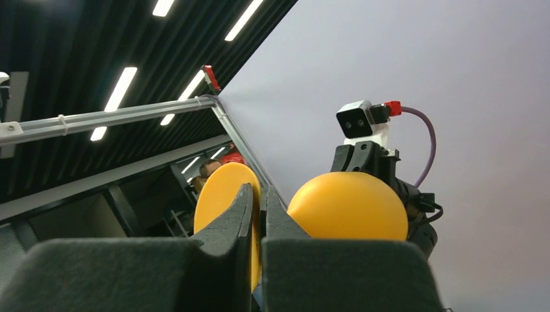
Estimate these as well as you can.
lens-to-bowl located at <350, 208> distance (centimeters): 21
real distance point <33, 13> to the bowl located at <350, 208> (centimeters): 215
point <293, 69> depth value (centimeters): 81
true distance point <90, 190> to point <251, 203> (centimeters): 415
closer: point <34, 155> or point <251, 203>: point <251, 203>
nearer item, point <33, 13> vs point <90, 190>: point <33, 13>
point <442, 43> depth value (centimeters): 60
